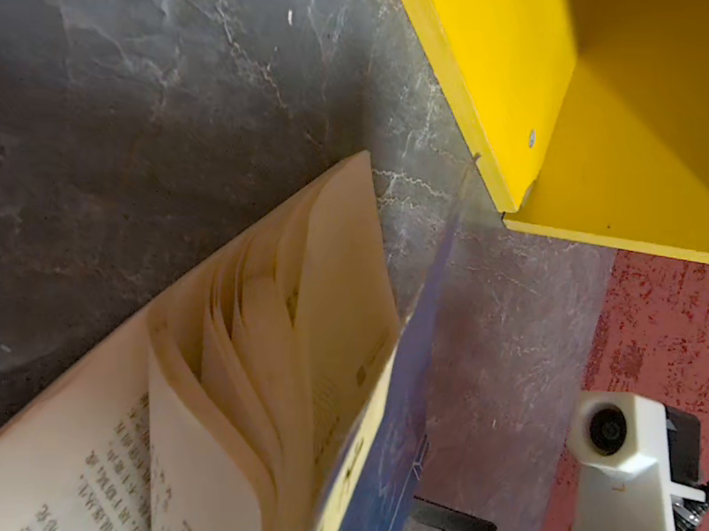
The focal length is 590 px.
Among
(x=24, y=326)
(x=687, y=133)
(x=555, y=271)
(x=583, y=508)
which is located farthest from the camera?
(x=555, y=271)

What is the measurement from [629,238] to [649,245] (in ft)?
0.033

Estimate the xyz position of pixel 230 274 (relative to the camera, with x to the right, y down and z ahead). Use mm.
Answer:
(-37, 2, 168)

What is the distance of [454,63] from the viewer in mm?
258

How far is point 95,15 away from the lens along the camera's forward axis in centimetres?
12.7

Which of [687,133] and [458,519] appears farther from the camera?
[687,133]

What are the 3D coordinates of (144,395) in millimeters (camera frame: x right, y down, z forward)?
(-56, 32, 150)

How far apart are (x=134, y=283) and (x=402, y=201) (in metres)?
0.142

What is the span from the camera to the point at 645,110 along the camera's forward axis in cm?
36.3

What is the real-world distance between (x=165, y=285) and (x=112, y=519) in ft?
0.188

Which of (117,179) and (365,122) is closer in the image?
(117,179)

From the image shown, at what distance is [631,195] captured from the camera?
0.349m

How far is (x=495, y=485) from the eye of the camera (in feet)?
1.578

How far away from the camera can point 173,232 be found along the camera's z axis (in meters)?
0.156

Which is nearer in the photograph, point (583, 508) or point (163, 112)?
point (163, 112)

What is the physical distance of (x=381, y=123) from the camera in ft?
0.781

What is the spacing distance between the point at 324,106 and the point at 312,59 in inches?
0.63

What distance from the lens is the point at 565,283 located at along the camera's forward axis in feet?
1.774

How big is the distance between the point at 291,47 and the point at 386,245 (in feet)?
0.326

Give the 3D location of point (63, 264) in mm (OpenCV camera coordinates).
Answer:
(-68, 0, 130)

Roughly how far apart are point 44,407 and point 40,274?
29mm

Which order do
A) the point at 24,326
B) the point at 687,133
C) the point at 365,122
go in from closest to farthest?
the point at 24,326 < the point at 365,122 < the point at 687,133

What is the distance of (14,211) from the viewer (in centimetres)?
11.8
